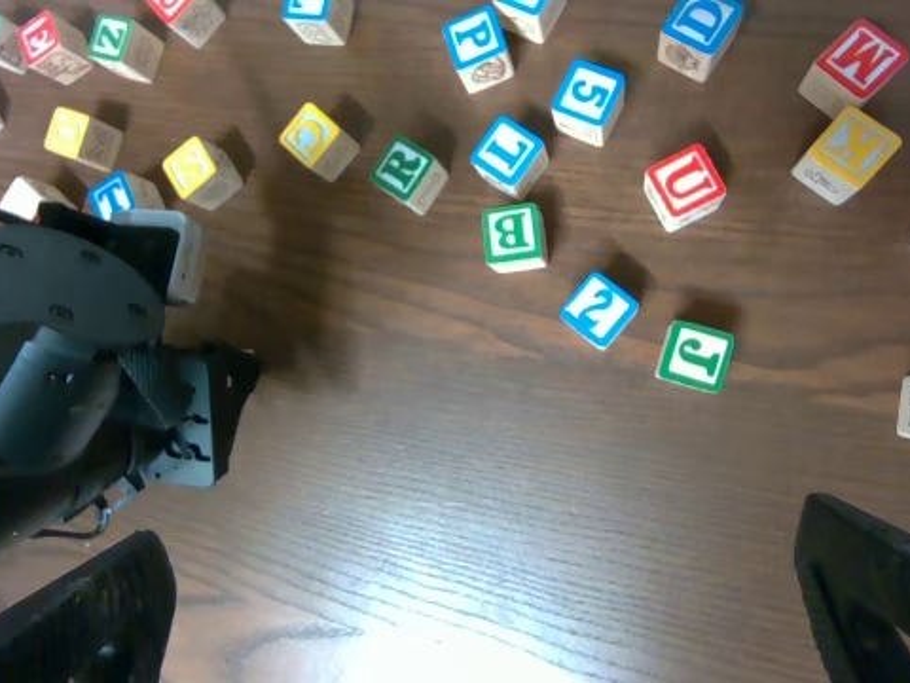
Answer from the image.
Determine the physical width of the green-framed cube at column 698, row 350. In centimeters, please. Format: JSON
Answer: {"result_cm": 3.1}
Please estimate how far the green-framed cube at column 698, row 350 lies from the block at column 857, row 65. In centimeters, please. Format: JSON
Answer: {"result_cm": 15.4}
